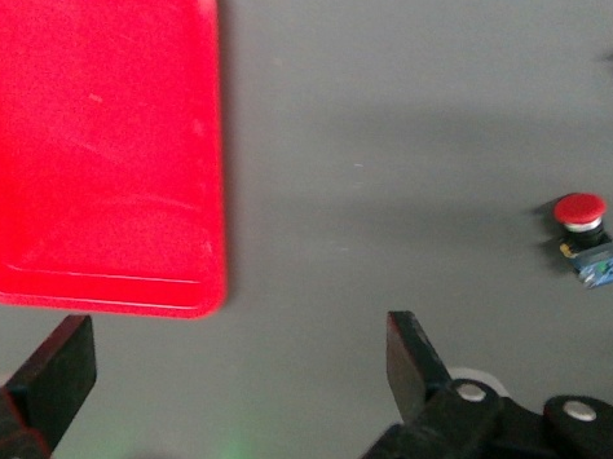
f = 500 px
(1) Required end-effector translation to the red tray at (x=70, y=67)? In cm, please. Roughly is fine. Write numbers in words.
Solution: left: eighteen centimetres, up: twelve centimetres, forward: thirty centimetres
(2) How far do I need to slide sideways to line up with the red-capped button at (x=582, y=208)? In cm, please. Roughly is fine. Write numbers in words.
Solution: right: twenty-seven centimetres
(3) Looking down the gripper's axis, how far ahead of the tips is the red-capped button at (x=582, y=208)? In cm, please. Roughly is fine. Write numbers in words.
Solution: twenty-six centimetres
